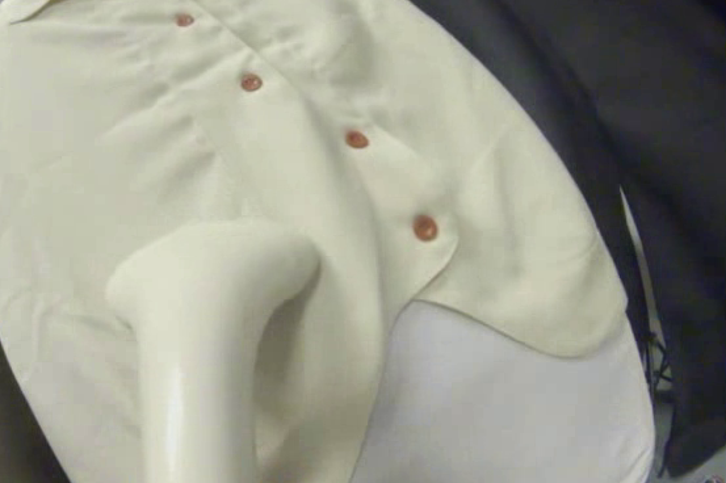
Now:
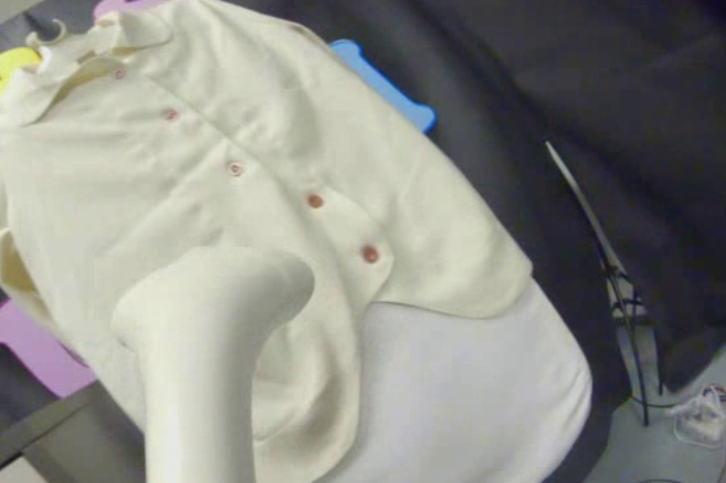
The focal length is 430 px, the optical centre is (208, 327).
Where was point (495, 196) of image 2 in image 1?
hidden
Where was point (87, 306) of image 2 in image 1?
[4, 225]
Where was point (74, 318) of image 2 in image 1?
out of view
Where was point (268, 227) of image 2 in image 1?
[282, 162]
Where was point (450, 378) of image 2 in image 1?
[494, 434]
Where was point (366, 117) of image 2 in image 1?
[443, 61]
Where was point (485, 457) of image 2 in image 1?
out of view
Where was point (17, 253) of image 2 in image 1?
out of view
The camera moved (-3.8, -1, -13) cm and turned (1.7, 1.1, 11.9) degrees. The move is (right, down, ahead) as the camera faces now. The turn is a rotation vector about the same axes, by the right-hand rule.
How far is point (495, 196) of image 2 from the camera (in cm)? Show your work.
In image 1: hidden, so can't triangulate
Estimated depth ≈ 67.4 cm
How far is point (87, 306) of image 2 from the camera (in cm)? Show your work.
In image 1: (4, 225)
Lens distortion: too large to triangulate
Estimated depth ≈ 37.7 cm
